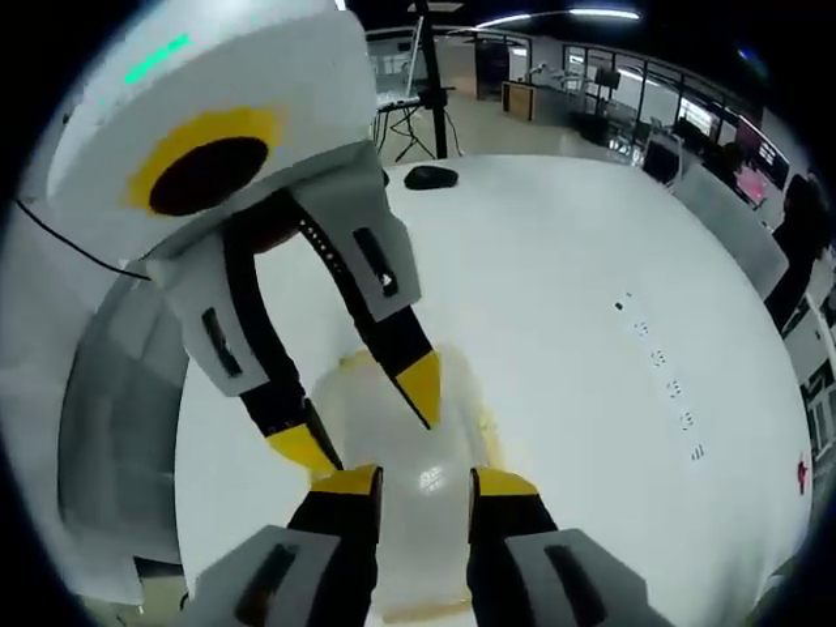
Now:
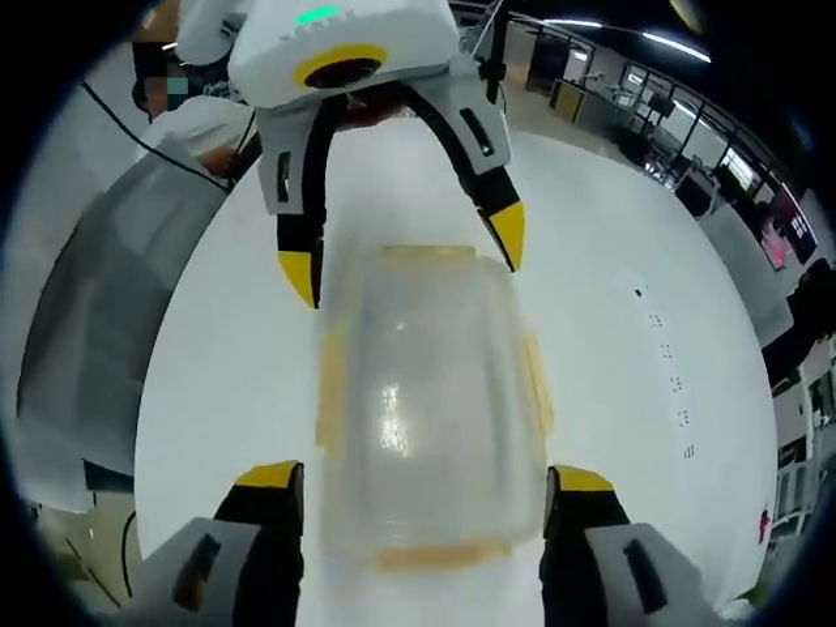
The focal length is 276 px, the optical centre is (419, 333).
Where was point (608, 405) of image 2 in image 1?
[599, 436]
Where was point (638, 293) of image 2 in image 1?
[619, 306]
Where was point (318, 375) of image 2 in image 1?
hidden
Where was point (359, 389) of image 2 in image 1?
hidden
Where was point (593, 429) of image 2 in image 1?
[586, 463]
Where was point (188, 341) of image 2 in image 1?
[203, 443]
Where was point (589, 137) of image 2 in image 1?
[549, 131]
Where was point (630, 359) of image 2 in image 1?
[619, 380]
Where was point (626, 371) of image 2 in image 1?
[616, 394]
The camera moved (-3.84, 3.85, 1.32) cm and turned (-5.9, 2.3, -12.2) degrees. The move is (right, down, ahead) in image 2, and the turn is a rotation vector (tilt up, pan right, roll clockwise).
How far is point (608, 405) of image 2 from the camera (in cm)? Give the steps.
Same point in image 1: (599, 436)
Lens distortion: too large to triangulate
Depth by eye ≈ 20.5 cm
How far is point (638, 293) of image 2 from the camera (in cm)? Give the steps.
Same point in image 1: (619, 306)
Lens distortion: too large to triangulate
Depth by eye ≈ 27.4 cm
